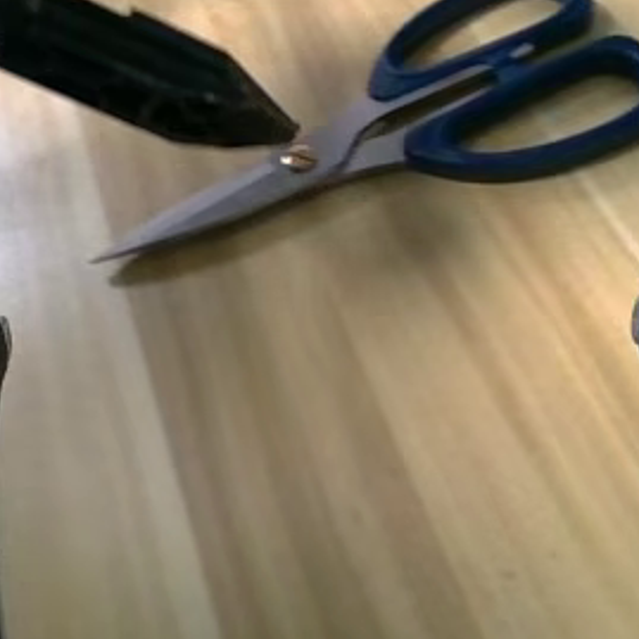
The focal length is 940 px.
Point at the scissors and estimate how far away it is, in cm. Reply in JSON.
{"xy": [507, 74], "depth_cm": 28.6}
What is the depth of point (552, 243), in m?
0.252
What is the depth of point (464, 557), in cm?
21.6
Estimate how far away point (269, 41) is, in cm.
32.7
